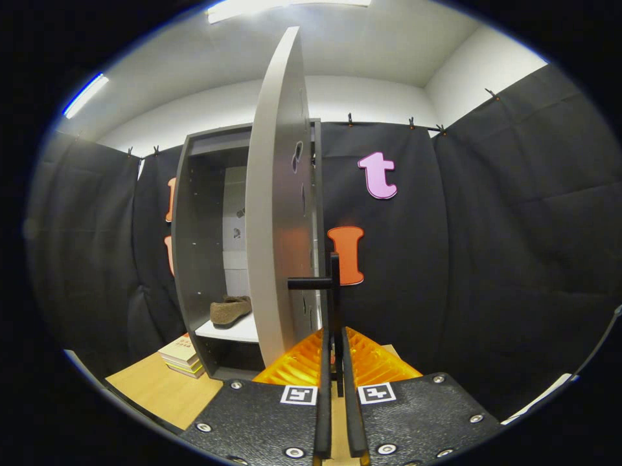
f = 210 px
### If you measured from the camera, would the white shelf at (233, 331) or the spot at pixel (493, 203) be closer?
white shelf at (233, 331)

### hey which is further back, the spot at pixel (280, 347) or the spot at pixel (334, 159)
spot at pixel (334, 159)

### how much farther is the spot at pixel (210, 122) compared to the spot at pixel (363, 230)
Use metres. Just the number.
0.290

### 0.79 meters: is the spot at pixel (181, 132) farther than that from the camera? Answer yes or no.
Yes

